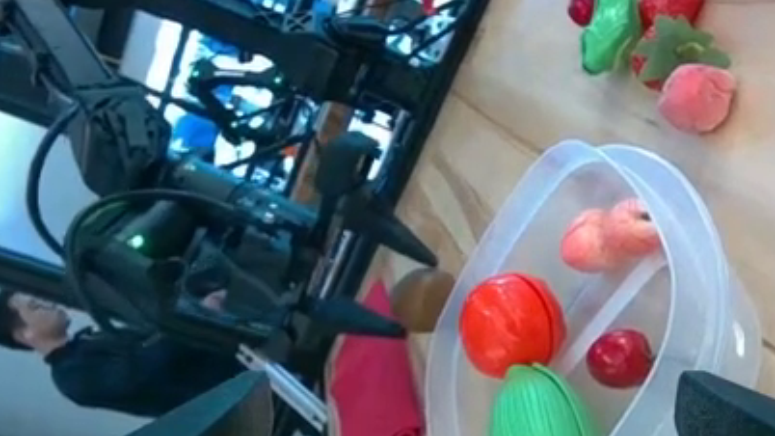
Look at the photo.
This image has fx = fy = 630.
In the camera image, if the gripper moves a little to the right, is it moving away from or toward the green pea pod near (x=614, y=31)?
toward
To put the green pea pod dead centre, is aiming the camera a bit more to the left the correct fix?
no
